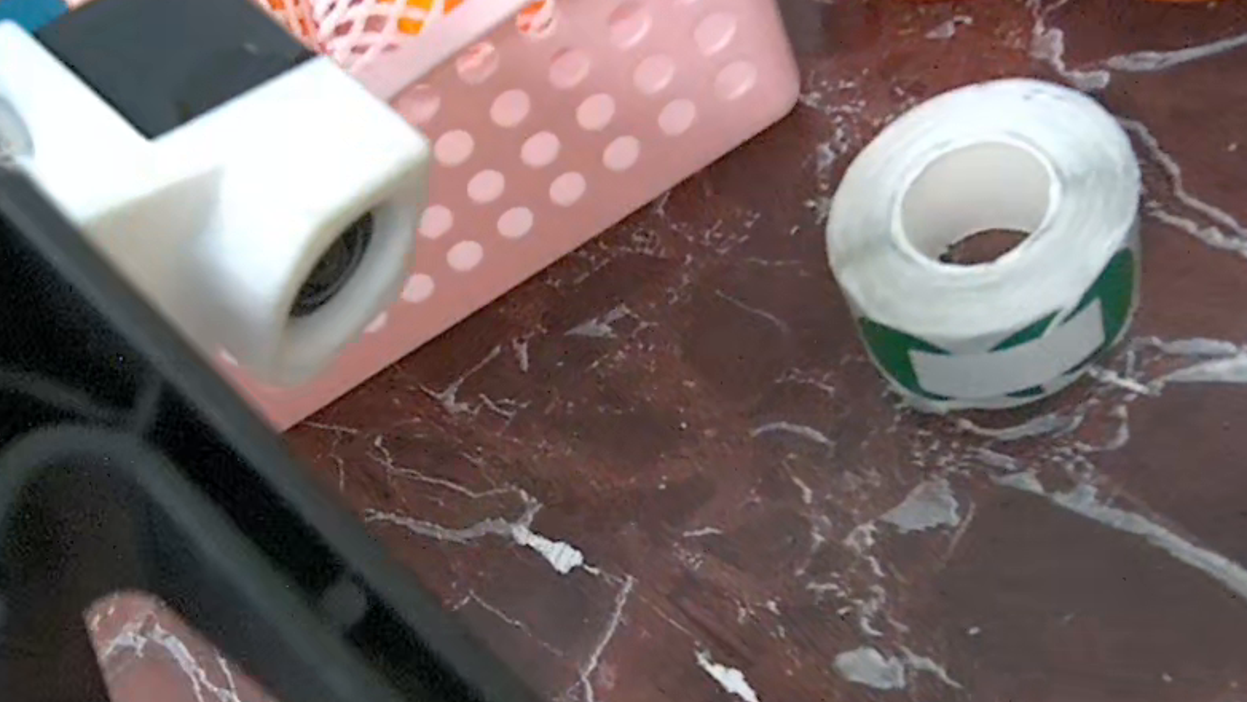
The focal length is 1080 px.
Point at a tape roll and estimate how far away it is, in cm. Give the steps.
Location: (1007, 153)
Endpoints: (983, 85), (983, 407)
Apparent span = 407 − 85 = 322 px
Real span ≈ 5.9 cm
Depth = focal length × real span / apparent span = 1080 × 5.9 / 322 = 19.8 cm
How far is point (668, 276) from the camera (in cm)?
26.5
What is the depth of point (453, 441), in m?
0.277
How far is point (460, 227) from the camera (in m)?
0.258
